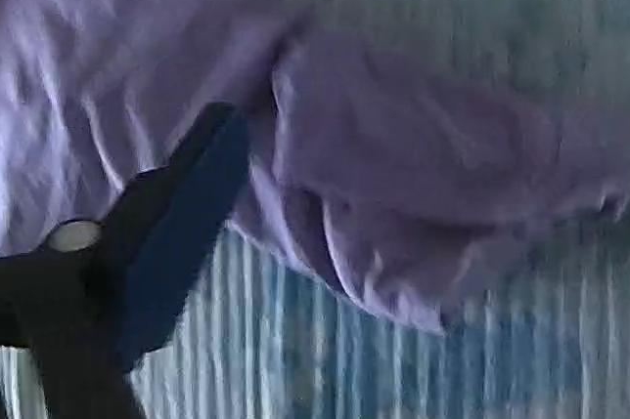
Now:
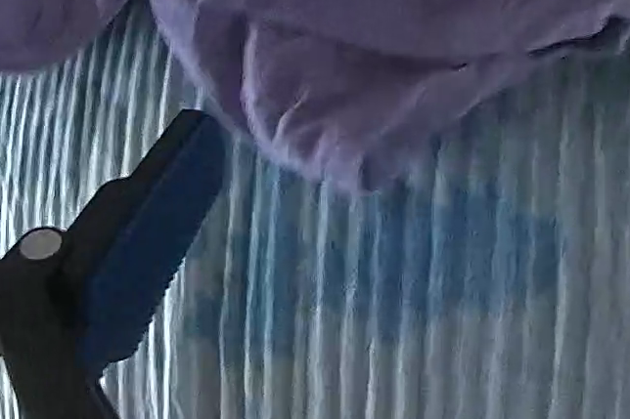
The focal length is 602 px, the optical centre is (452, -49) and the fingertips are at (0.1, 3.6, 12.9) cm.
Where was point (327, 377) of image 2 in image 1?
out of view
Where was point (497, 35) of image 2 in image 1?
[528, 203]
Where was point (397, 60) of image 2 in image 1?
[450, 231]
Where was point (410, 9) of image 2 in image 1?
[458, 193]
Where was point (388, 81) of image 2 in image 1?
[446, 247]
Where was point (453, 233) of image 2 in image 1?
[501, 352]
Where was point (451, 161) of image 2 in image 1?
[497, 302]
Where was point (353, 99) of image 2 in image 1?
[420, 263]
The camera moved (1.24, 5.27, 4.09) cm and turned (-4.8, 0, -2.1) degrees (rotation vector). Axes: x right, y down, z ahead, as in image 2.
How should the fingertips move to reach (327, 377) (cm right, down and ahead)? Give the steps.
Match in image 1: out of view, so can't triangulate
Depth ~ 14.3 cm
Right of the camera ~ -3.7 cm
Down from the camera ~ 12.7 cm
Offset = (right, down, depth) - fingertips = (-3.7, 12.7, 14.3) - (0.1, 3.6, 12.9) = (-3.8, 9.1, 1.4) cm
Between the fingers? no
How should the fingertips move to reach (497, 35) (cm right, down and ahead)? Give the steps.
Match in image 1: (528, 203)
Lens distortion: too large to triangulate
Depth ~ 16.7 cm
Right of the camera = (x - centre x) * depth / focal length = (497 - 452) * 16.7 / 602 = 1.2 cm
Down from the camera = (y - centre y) * depth / focal length = (35 - (-49)) * 16.7 / 602 = 2.3 cm
Offset = (right, down, depth) - fingertips = (1.2, 2.3, 16.7) - (0.1, 3.6, 12.9) = (1.1, -1.3, 3.8) cm
Between the fingers? no
